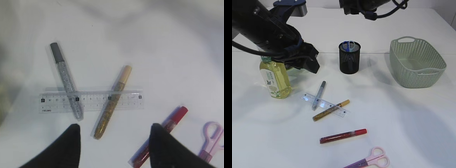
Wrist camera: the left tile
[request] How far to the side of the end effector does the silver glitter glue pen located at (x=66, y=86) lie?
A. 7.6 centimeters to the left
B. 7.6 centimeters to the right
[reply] A
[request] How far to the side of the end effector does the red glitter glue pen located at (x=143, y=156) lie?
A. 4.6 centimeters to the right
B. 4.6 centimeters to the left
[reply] A
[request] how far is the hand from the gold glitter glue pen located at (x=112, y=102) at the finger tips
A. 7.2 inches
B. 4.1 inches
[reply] A
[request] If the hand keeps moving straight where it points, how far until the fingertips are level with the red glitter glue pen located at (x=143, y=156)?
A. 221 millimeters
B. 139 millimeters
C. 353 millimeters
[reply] B
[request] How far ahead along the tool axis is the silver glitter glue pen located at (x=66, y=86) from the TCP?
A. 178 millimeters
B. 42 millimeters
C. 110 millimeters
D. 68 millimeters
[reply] A
